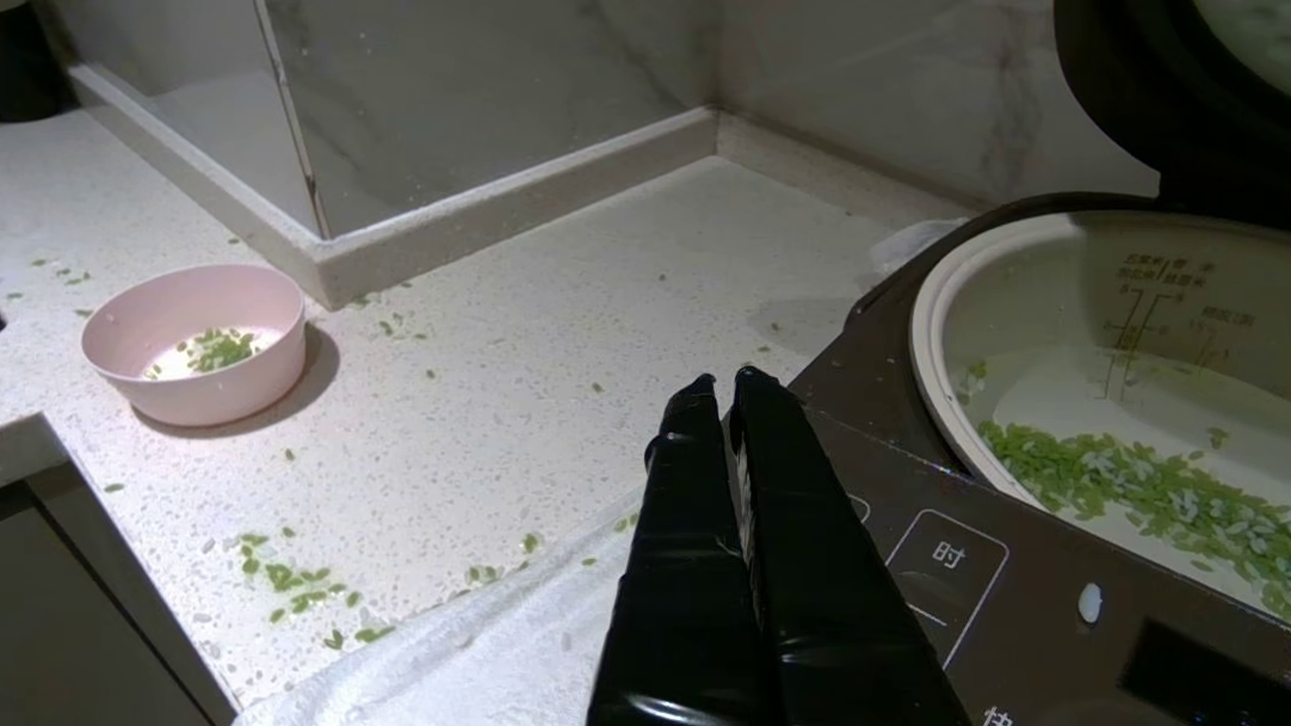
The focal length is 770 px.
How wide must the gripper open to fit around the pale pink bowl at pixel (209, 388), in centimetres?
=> Approximately 11.9 cm
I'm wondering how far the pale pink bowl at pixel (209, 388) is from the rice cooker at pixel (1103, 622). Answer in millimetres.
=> Approximately 438 mm
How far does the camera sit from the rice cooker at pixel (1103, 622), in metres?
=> Approximately 0.139 m
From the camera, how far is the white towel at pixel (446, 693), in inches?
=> Approximately 12.8 in
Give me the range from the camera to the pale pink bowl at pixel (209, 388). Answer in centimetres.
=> Approximately 41.6 cm
